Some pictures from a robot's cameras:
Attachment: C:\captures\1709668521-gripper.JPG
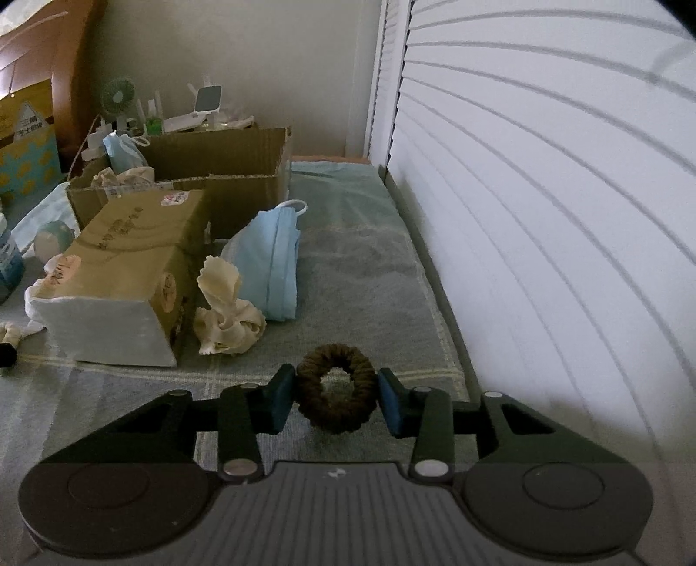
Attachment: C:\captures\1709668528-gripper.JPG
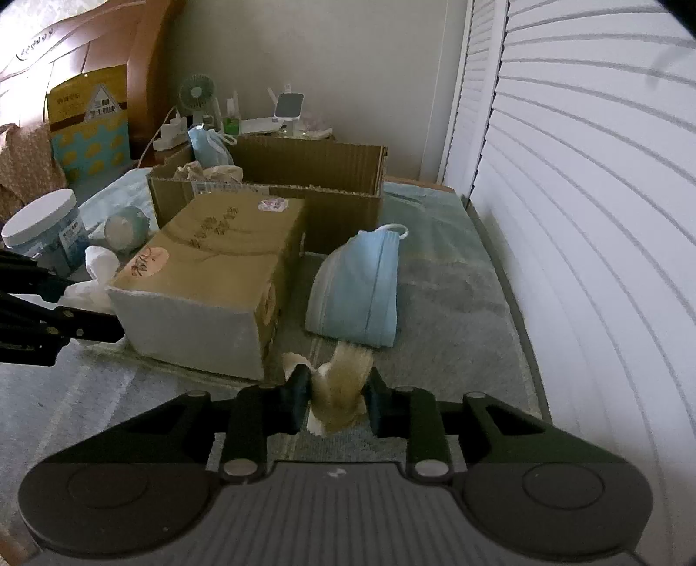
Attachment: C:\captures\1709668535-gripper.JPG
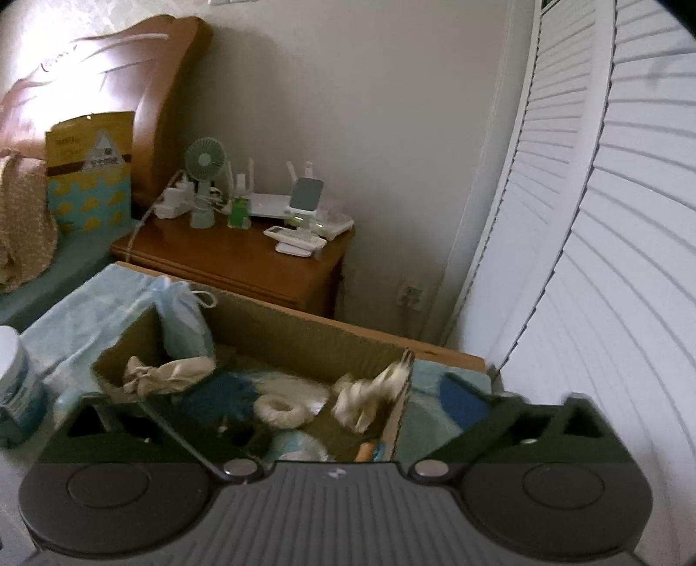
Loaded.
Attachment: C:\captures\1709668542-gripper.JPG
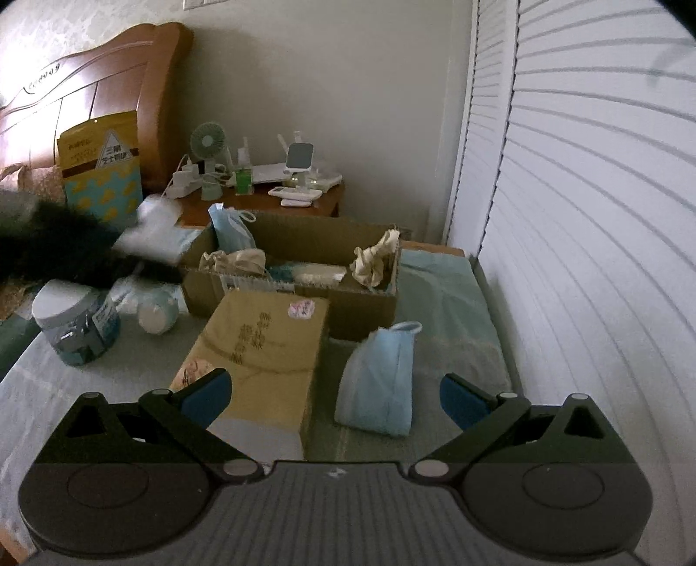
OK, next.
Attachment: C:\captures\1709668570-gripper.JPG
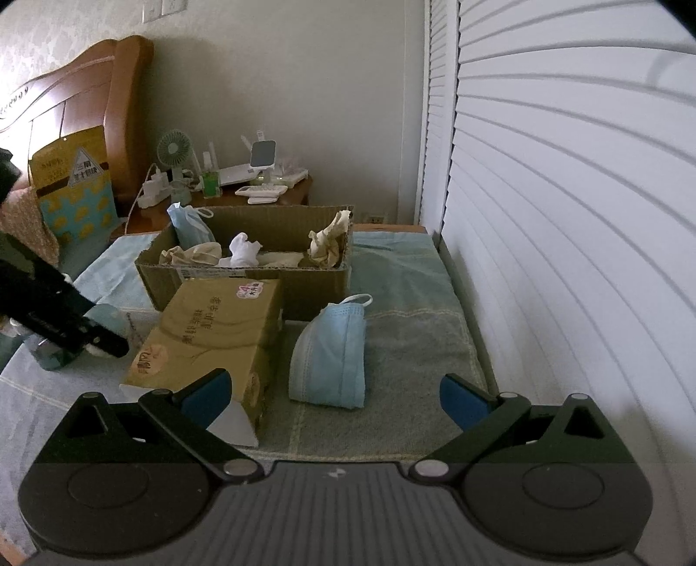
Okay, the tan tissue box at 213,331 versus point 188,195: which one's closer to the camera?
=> The tan tissue box at 213,331
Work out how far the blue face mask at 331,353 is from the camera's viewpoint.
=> 24.1 cm
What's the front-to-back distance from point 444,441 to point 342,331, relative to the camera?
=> 4.1 cm
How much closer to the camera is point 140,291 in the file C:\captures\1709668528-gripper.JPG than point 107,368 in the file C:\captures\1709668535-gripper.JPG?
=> 5.0 cm
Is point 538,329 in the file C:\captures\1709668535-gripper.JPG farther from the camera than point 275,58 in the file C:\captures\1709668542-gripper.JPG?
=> No
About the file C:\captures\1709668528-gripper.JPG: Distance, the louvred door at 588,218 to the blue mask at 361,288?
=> 16.5 cm
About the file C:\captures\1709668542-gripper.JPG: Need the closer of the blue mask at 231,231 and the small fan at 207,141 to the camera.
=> The blue mask
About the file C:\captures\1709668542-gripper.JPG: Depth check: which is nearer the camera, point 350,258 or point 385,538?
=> Point 385,538
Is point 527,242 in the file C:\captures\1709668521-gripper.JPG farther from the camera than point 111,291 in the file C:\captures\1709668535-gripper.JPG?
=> No
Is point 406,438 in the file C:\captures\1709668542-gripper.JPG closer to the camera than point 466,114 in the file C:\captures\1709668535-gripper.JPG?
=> Yes
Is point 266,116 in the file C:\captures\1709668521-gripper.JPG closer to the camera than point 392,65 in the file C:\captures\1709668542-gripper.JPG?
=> No
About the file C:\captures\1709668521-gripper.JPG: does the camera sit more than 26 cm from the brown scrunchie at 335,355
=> No
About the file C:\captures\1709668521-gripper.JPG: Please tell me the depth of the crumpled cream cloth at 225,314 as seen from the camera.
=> 15.7 cm
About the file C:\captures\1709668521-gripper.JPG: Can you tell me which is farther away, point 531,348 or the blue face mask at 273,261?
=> The blue face mask at 273,261
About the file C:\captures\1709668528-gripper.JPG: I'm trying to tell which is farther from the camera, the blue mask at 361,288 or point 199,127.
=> Point 199,127
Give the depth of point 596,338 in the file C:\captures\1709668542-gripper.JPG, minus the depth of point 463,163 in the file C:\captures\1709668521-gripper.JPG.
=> -5.1 cm
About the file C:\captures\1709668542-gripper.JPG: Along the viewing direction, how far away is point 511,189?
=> 35.6 cm
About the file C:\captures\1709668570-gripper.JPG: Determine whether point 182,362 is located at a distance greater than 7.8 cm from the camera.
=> Yes
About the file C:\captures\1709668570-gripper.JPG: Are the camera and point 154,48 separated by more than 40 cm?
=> Yes
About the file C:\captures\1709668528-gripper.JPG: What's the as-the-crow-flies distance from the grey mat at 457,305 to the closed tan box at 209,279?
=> 17.4 cm
